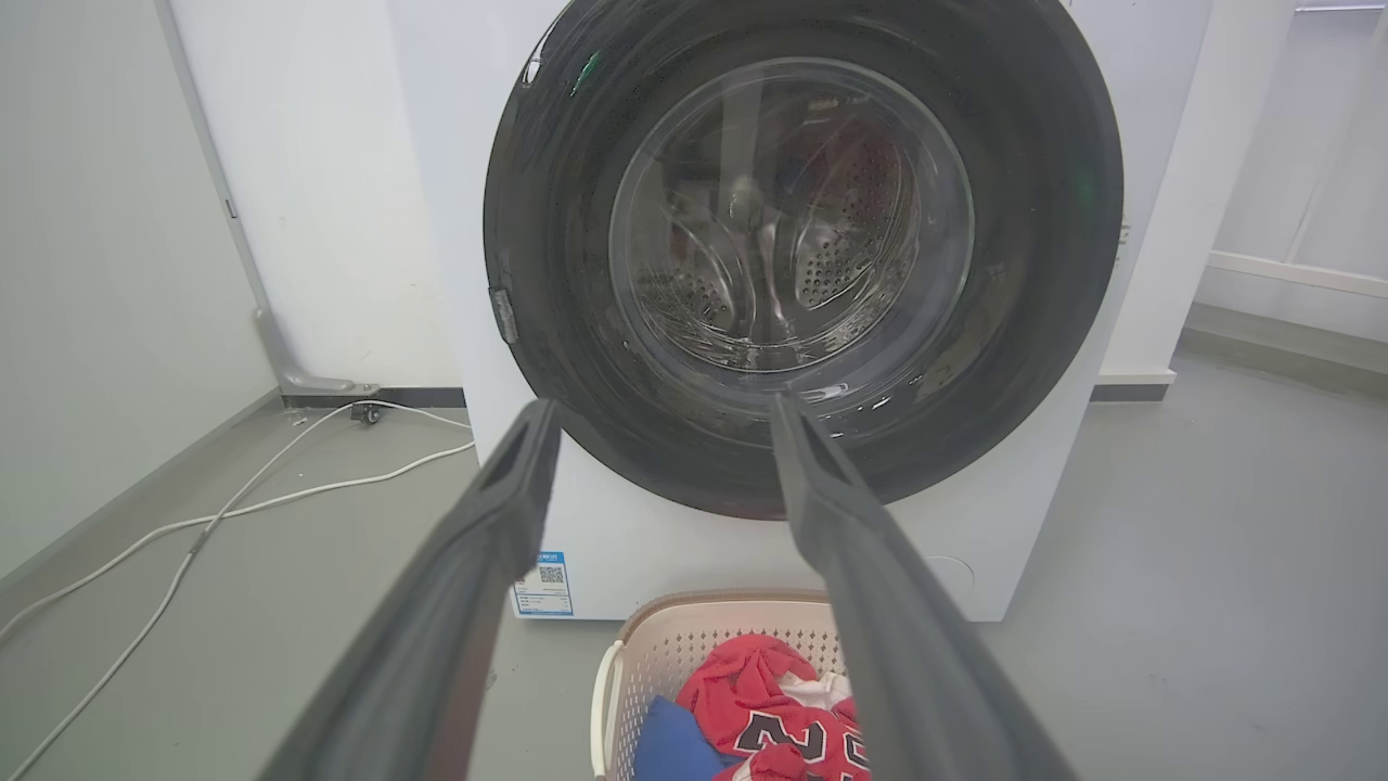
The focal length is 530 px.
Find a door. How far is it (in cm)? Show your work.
Location: (542, 216)
Edge pixels: (486, 260), (1114, 260)
Size in the image = 1114 - 486 = 628 px
Physical size ~ 48.6 cm
Depth = focal length * physical size / size in the image = 530 * 48.6 / 628 = 41.0 cm
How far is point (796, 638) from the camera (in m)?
0.56
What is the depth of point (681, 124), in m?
0.42
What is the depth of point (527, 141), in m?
0.39
